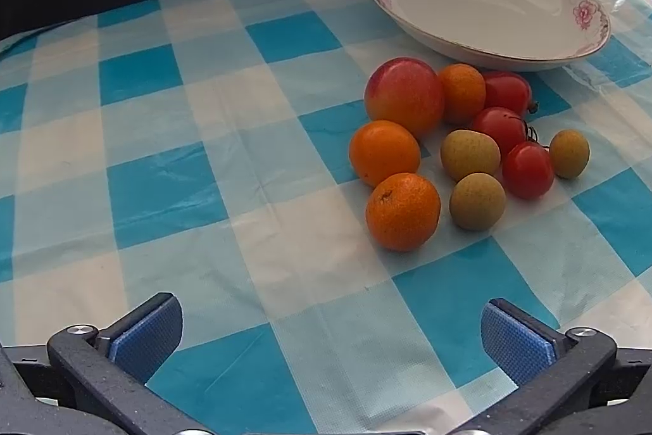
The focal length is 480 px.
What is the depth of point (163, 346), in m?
0.122
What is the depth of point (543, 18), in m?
0.339
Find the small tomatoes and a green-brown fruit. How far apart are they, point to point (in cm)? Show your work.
Small tomatoes: pixel (526, 170), depth ≈ 22.5 cm
Green-brown fruit: pixel (477, 201), depth ≈ 21.3 cm
Difference across the image ≈ 3.4 cm
Depth difference = 22.5 − 21.3 = 1.2 cm
Total distance = √(difference across the image² + depth difference²) = √(3.4² + 1.2²) = 3.6 cm
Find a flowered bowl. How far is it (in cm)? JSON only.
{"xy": [489, 13], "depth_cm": 34.4}
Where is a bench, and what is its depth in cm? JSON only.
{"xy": [83, 159], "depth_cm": 24.1}
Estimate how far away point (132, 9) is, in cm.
35.6
